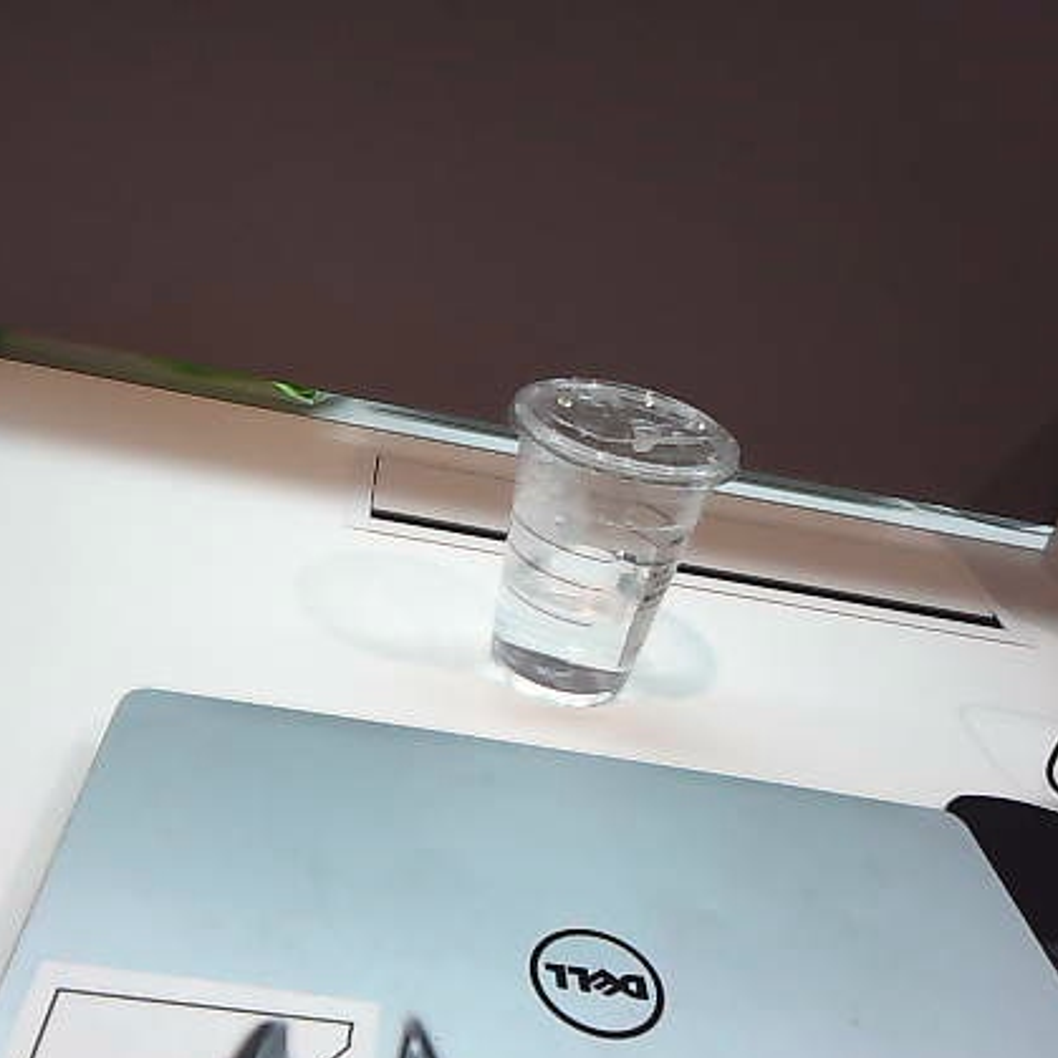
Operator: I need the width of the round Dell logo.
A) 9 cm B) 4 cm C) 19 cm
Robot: B) 4 cm
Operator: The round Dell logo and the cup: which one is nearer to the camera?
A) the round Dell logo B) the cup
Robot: A) the round Dell logo
